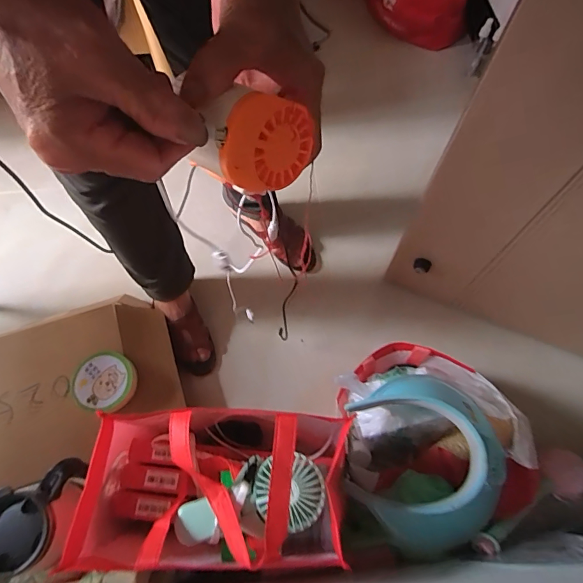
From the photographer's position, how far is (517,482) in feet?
1.902

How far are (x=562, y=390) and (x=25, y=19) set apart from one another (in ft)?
3.055

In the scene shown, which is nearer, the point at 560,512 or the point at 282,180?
the point at 282,180

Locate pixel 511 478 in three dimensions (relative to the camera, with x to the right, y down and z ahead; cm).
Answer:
(31.3, 26.7, 58.6)

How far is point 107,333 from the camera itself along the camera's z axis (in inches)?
28.40

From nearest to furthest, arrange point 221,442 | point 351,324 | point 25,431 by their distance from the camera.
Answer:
point 221,442, point 25,431, point 351,324

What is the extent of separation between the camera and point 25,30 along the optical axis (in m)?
0.153

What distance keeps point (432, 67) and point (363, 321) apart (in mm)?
780

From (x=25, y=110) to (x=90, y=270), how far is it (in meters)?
0.783

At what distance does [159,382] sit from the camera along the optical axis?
27.82 inches

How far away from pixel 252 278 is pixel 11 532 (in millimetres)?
550

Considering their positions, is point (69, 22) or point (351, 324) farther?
point (351, 324)

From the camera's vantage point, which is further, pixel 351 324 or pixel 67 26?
pixel 351 324

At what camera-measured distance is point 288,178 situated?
0.856ft

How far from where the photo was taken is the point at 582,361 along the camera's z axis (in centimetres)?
80.0

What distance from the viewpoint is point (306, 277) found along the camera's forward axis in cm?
87.9

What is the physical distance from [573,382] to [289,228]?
63.2 cm

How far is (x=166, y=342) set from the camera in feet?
2.425

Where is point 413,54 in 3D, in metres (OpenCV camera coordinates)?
(0.338, -0.659, 1.144)

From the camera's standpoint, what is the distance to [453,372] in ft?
2.259

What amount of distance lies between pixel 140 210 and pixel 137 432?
1.072 ft

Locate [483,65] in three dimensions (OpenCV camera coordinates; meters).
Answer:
(0.509, -0.600, 1.091)

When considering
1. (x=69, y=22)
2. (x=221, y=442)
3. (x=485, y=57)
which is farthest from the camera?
(x=485, y=57)
